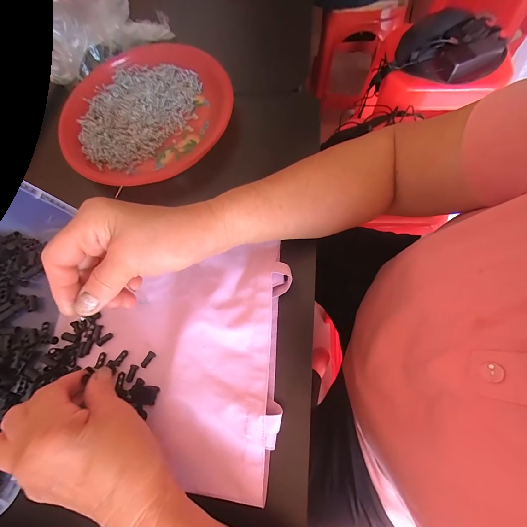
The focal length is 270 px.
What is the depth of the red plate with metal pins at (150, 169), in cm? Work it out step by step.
Opposite edges: (59, 115), (231, 115)
Physical size: about 23.8 cm
Size in the image = 231 - 59 = 172 px
Depth = focal length * physical size / size in the image = 270 * 23.8 / 172 = 37.4 cm
